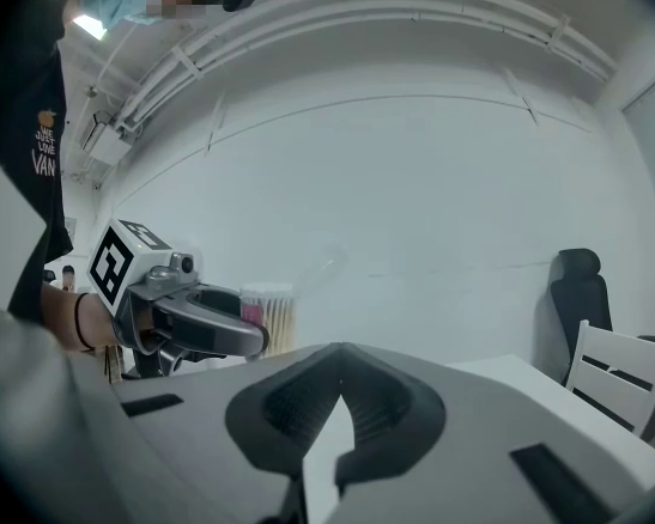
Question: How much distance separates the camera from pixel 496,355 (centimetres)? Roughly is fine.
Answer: 62

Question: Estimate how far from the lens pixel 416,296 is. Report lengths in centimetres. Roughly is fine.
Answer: 76

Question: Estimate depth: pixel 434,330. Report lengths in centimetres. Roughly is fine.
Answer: 72

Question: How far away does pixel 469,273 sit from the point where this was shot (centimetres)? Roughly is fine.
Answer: 69

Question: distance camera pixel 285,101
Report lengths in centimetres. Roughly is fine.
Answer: 107

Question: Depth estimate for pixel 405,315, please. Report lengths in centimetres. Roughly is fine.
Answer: 77

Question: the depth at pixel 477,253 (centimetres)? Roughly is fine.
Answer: 68

